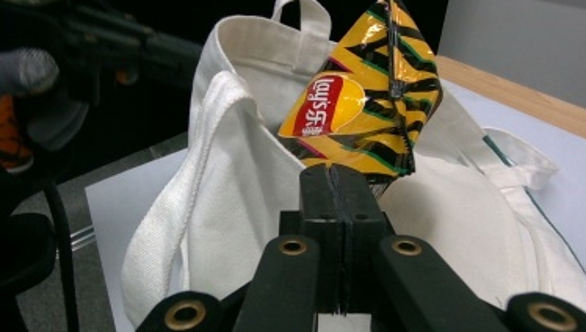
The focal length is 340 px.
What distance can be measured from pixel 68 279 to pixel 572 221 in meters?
0.459

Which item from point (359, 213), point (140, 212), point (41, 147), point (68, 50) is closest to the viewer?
point (359, 213)

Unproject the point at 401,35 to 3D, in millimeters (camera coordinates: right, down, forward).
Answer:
(63, -75, 195)

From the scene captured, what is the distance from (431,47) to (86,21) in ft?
4.841

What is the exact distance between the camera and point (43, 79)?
0.194 meters

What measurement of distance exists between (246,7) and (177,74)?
1.124 metres

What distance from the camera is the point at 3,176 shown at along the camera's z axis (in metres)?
0.242

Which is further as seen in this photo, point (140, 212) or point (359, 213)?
point (140, 212)

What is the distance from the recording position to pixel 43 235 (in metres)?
0.307

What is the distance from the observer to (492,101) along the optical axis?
1.465 ft

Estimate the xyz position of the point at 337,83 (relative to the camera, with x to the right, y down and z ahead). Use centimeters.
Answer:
(2.7, -4.9, 20.3)

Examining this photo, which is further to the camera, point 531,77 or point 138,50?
point 531,77

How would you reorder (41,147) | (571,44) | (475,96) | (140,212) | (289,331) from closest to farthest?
(289,331) < (41,147) < (140,212) < (475,96) < (571,44)

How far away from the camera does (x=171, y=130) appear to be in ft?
4.619

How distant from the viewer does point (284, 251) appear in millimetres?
68

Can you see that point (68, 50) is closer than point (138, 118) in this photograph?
Yes

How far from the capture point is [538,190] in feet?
1.061

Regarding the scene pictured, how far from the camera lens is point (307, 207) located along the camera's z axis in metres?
0.084

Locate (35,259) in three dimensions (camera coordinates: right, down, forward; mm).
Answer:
(-217, 79, 288)

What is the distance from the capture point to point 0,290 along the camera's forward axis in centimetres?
27.3

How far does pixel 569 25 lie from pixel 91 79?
152.4cm

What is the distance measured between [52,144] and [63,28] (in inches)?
3.53

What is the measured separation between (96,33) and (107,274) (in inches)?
8.33
